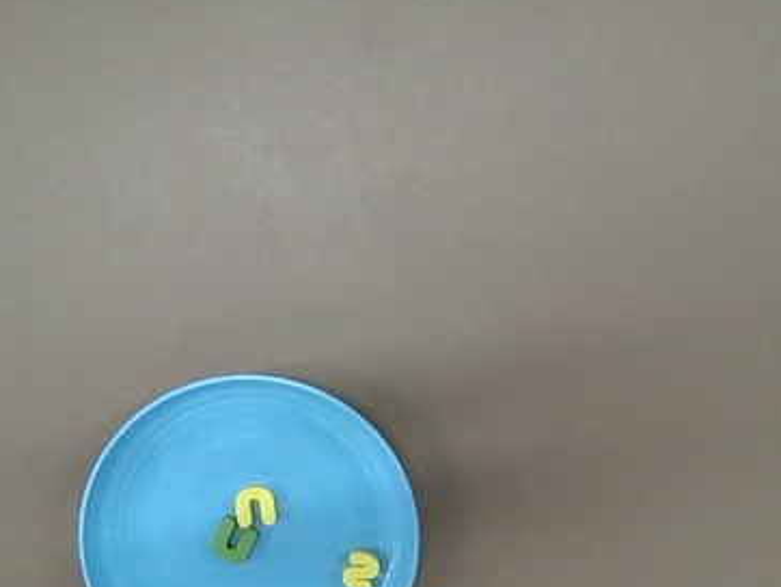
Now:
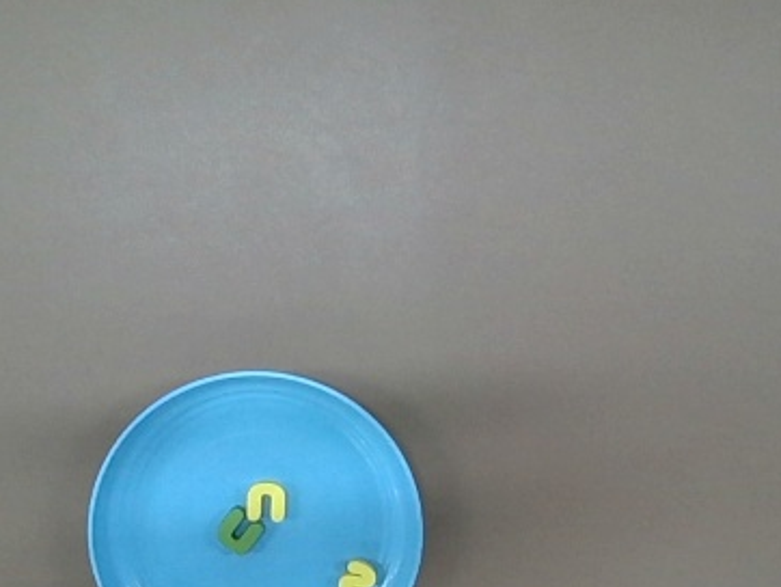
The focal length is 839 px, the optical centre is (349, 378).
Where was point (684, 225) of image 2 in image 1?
[637, 153]
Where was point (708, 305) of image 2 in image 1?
[676, 232]
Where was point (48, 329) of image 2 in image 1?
[10, 368]
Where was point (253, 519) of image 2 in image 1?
[245, 525]
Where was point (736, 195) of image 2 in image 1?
[687, 113]
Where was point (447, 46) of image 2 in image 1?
[359, 13]
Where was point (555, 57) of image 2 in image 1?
[472, 3]
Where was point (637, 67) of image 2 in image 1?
out of view
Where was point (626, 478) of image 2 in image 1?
[621, 423]
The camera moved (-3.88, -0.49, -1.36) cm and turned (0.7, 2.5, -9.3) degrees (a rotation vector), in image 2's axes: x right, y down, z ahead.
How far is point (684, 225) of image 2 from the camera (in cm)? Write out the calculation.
In image 1: (637, 153)
Lens distortion: small
Corrected for the turn = (637, 153) rotated by (-0.7, -2.5, 9.3) degrees = (627, 213)
Parallax in x = 627 − 684 = -57 px
Pixels from centre = 627 − 349 = 278 px
Depth = (focal length × move right − pixels from centre × move ahead) ÷ parallax = (839 × (-3.88) − 278 × (-1.36)) ÷ (-57) = (-3255.32 − (-378.08)) ÷ (-57) = -2877.24 ÷ (-57) = 50.5 cm
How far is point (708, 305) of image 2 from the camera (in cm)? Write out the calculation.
In image 1: (676, 232)
Lens distortion: small
Corrected for the turn = (676, 232) rotated by (-0.7, -2.5, 9.3) degrees = (652, 296)
Parallax in x = 652 − 708 = -56 px
Pixels from centre = 652 − 349 = 303 px
Depth = (focal length × move right − pixels from centre × move ahead) ÷ parallax = (839 × (-3.88) − 303 × (-1.36)) ÷ (-56) = (-3255.32 − (-412.08)) ÷ (-56) = -2843.24 ÷ (-56) = 50.8 cm
